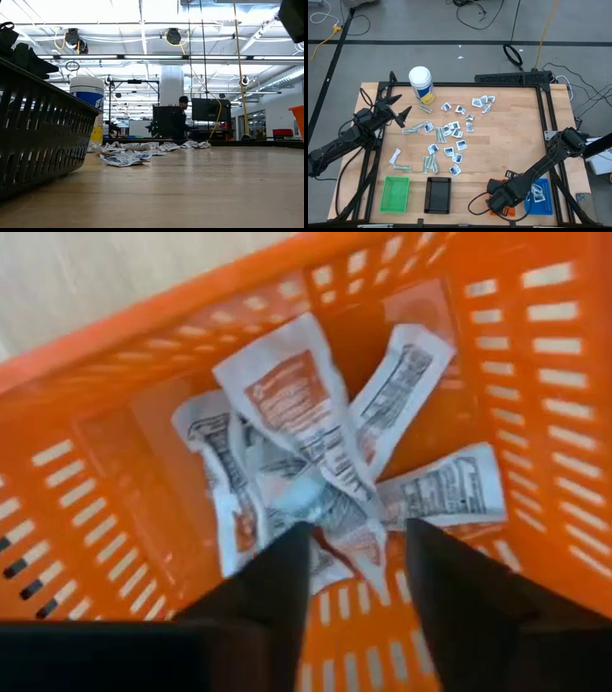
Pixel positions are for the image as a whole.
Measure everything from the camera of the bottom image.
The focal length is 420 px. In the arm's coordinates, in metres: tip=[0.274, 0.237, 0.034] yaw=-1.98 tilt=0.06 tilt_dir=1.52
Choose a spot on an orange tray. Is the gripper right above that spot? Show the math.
Orange tray: at (61, 553)
Going straight down, the gripper lands at: (355, 515)
Gap right in the picture ≈ -0.084 m
Gap up in the picture ≈ -0.012 m
Picture right, in the arm's axes = (cos(yaw), sin(yaw)) = (cos(-1.98), sin(-1.98)) = (-0.398, -0.917)
Picture up, in the arm's axes = (-sin(yaw), cos(yaw)) = (0.917, -0.398)
Move = gap right × picture right + gap up × picture up = -0.084 × (-0.398, -0.917) + (-0.012) × (0.917, -0.398) = (0.022, 0.082) m
Target = tip + move = (0.274, 0.237) + (0.022, 0.082) = (0.296, 0.319) m
Distance to move = √(0.022² + 0.082²) = 0.085 m
Lined up (within 0.02 m)? 0.085 ≥ 0.02, so no
